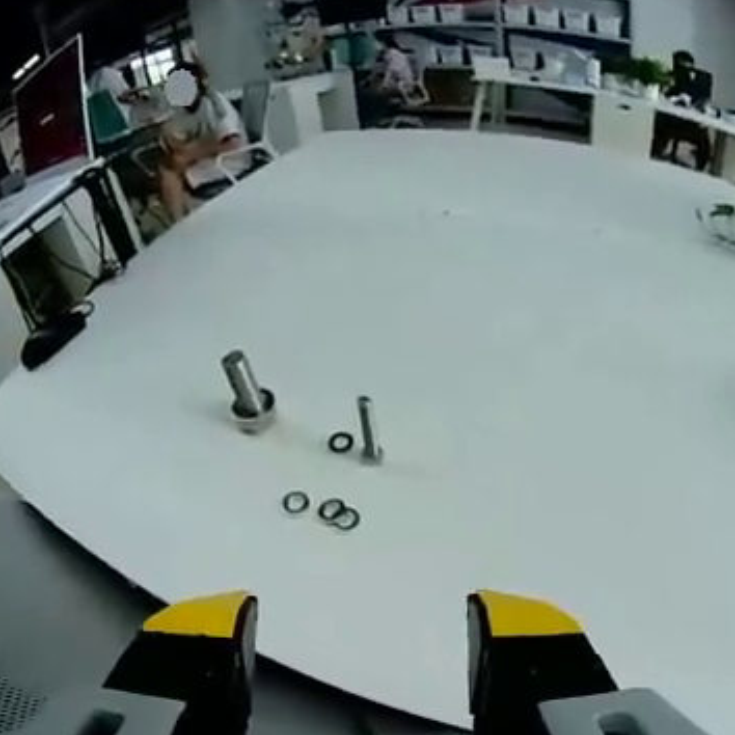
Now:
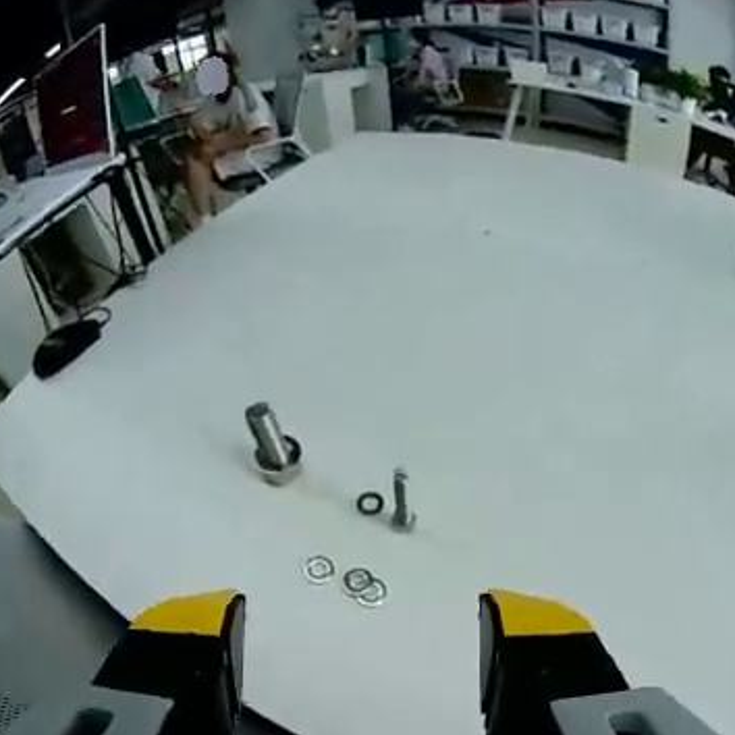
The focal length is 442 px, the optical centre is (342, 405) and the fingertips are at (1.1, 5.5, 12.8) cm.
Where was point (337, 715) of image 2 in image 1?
[323, 642]
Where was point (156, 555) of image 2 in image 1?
[143, 509]
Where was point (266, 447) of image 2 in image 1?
[242, 394]
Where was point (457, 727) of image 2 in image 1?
[441, 649]
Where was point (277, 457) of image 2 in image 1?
[252, 405]
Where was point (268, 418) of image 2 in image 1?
[243, 365]
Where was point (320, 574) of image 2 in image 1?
[296, 507]
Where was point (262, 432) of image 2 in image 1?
[238, 379]
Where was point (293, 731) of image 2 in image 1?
[289, 666]
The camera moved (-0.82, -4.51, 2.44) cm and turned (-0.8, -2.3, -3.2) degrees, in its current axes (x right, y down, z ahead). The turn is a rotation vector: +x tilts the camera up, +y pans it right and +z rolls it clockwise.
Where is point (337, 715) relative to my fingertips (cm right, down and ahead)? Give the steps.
Same point in image 1: (323, 642)
Lens distortion: too large to triangulate
Depth ~ 20.9 cm
Right of the camera ~ -0.3 cm
Down from the camera ~ 17.9 cm
Offset = (right, down, depth) - fingertips = (-0.3, 17.9, 20.9) - (1.1, 5.5, 12.8) = (-1.4, 12.4, 8.1) cm
Between the fingers? no
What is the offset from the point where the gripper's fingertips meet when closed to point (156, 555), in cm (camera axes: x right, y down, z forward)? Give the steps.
Same point in image 1: (143, 509)
Lens distortion: too large to triangulate
Depth ~ 29.7 cm
Right of the camera ~ -13.9 cm
Down from the camera ~ 11.3 cm
Offset = (right, down, depth) - fingertips = (-13.9, 11.3, 29.7) - (1.1, 5.5, 12.8) = (-15.0, 5.8, 16.9) cm
Between the fingers? no
